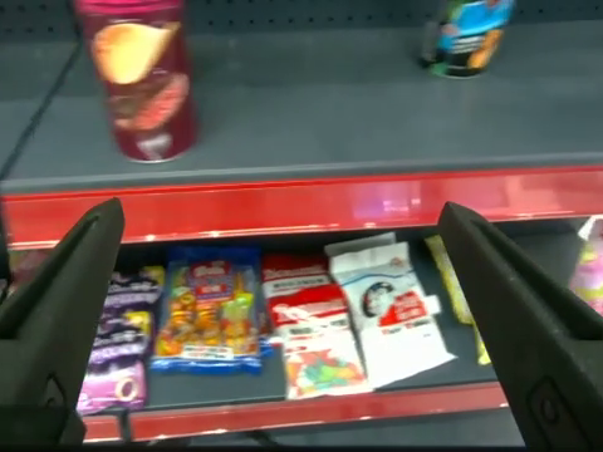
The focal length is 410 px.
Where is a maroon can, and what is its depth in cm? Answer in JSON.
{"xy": [132, 26], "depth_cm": 24.6}
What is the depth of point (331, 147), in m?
0.321
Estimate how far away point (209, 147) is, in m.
0.322
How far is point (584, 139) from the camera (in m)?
0.324
